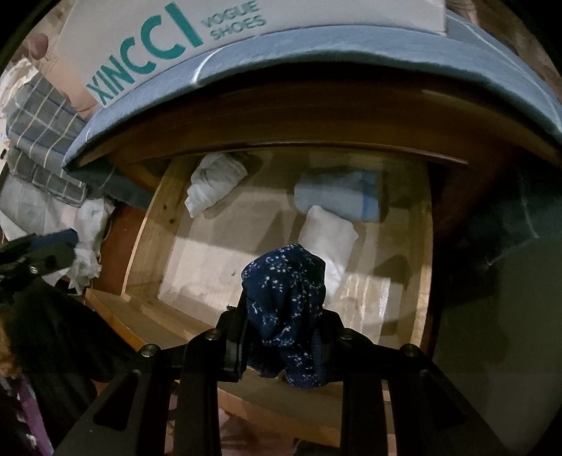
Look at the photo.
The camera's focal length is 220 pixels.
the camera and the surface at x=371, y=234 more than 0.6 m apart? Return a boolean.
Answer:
false
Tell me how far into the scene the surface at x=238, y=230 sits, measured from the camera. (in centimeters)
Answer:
29.8
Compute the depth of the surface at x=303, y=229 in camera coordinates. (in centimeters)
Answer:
22.9
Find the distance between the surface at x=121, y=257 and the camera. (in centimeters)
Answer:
75.8
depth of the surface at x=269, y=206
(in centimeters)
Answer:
29.7
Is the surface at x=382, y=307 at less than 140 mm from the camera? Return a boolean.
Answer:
false
